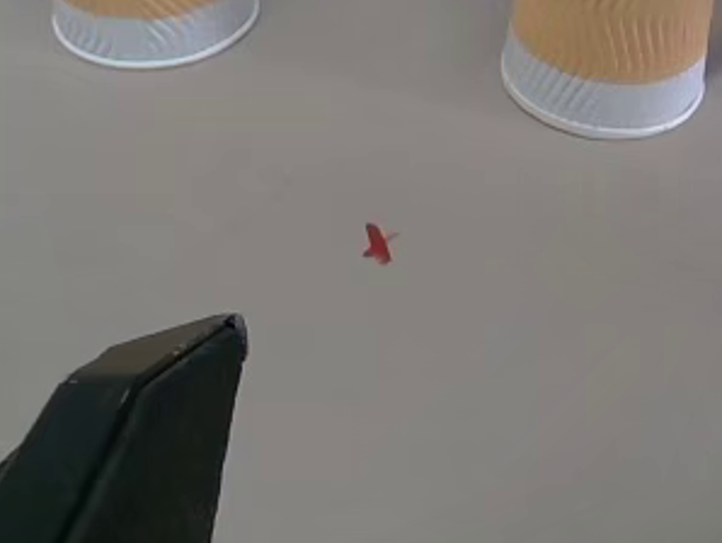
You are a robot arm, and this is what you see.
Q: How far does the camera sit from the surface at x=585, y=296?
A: 10.2 inches
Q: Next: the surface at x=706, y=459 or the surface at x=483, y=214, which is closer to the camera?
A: the surface at x=706, y=459
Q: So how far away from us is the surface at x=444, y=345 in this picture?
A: 9.9 inches
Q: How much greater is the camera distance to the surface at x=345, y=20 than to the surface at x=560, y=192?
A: 2.7 inches
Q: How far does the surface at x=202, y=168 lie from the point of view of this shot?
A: 11.9 inches
